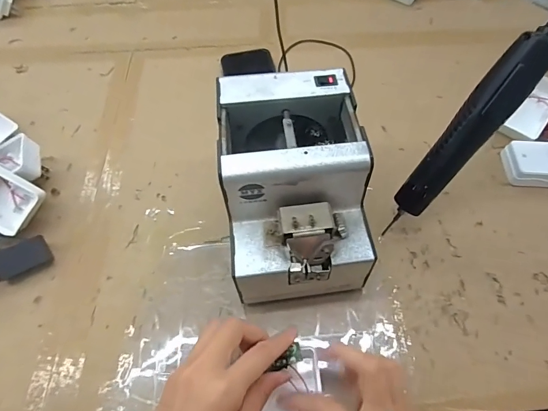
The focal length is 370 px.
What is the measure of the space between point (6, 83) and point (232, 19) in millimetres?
368

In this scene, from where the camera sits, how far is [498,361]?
1.142 ft

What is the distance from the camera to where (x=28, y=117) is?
1.747 feet

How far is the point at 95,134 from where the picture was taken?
515 mm

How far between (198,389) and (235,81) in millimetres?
257

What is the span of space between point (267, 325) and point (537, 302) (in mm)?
276

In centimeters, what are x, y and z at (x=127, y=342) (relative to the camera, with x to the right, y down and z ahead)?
(-13.8, 13.0, 37.1)

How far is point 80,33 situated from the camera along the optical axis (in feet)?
2.055

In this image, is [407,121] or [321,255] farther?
[407,121]

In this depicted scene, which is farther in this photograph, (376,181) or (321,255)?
(376,181)

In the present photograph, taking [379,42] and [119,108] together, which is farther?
[379,42]

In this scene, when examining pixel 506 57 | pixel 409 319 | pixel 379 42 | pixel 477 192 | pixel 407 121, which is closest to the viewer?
pixel 506 57

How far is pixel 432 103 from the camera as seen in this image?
1.701 ft

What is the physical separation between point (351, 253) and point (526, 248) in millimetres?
228

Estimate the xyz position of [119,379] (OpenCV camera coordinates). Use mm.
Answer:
(-139, 157, 357)

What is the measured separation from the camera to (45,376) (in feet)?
1.182

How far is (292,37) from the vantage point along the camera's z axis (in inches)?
23.82

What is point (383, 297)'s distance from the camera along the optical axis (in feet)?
1.253

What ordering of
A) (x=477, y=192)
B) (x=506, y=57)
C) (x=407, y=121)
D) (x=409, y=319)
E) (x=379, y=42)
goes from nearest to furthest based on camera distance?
(x=506, y=57), (x=409, y=319), (x=477, y=192), (x=407, y=121), (x=379, y=42)

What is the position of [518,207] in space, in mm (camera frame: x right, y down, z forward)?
(294, 3, 429)

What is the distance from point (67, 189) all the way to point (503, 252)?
51.2cm

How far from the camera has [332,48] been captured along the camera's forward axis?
1.930 ft
